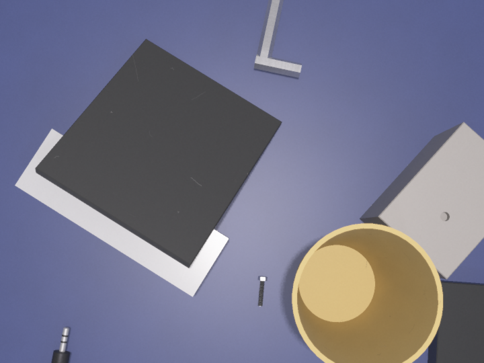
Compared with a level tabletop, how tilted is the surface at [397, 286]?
about 84°

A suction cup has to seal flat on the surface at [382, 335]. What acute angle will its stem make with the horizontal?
about 6°

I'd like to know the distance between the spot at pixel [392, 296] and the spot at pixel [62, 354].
about 18.5 centimetres

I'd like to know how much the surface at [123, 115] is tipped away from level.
about 23°

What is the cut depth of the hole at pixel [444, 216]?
about 0.4 centimetres

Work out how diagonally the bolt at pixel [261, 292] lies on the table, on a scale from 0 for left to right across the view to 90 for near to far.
about 85°

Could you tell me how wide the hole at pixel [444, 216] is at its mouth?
about 0.5 centimetres

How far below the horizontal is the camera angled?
about 85°

